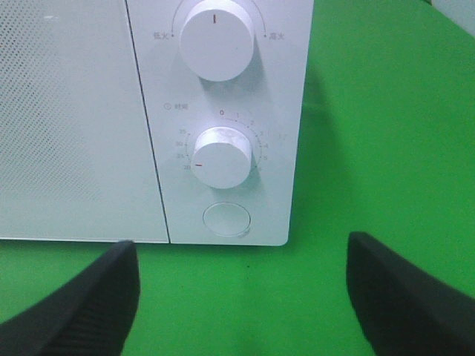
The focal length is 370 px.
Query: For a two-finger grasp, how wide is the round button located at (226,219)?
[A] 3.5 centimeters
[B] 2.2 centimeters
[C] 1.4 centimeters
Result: [A]
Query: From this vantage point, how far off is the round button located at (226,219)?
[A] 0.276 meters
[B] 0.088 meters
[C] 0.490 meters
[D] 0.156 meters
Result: [A]
